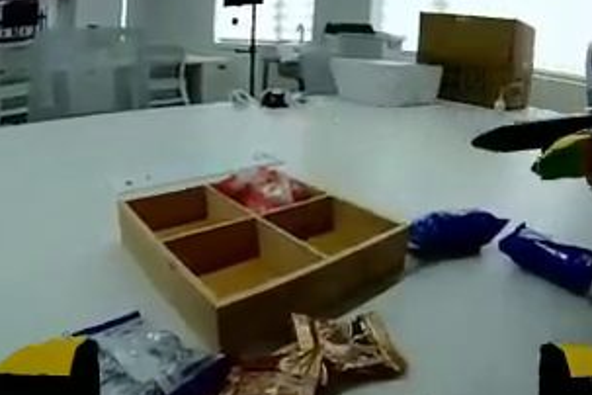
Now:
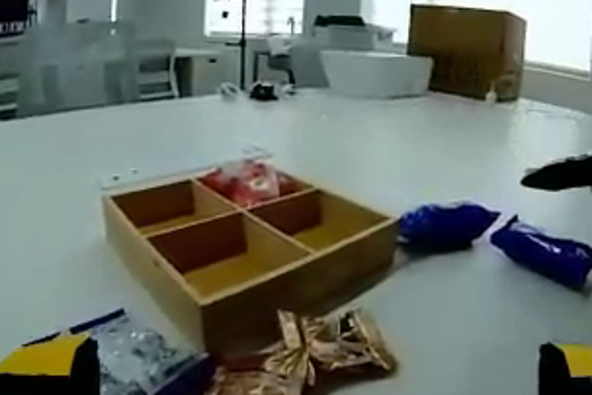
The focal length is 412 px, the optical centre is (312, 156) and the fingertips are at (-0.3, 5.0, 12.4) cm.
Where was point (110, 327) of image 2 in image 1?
[125, 329]
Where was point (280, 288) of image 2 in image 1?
[294, 291]
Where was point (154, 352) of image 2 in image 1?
[171, 352]
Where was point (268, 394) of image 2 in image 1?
[283, 393]
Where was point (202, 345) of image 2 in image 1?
[217, 346]
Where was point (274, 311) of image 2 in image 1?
[288, 314]
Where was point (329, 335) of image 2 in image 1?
[341, 337]
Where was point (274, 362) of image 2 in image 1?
[288, 363]
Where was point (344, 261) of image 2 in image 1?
[356, 265]
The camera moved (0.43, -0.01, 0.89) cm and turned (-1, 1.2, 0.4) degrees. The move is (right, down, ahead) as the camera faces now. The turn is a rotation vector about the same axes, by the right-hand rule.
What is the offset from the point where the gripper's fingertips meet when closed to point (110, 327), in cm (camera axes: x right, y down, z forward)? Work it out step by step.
In image 1: (125, 329)
Lens distortion: too large to triangulate
Estimated depth: about 23.7 cm
Right of the camera: about -13.7 cm
Down from the camera: about 11.5 cm
Offset = (right, down, depth) - fingertips = (-13.7, 11.5, 23.7) - (-0.3, 5.0, 12.4) = (-13.4, 6.5, 11.3) cm
Is that point where the fingertips would close? no
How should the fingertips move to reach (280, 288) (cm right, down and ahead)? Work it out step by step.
In image 1: (294, 291)
Lens distortion: small
With the camera's turn undone = (294, 291) rotated by (1, -1.2, -0.4) degrees = (286, 283)
Shift in x = 286 - 280 = 6 px, too small to triangulate
Estimated depth: about 27.8 cm
Right of the camera: about -2.2 cm
Down from the camera: about 9.2 cm
Offset = (right, down, depth) - fingertips = (-2.2, 9.2, 27.8) - (-0.3, 5.0, 12.4) = (-1.9, 4.2, 15.4) cm
Is that point where the fingertips would close? no
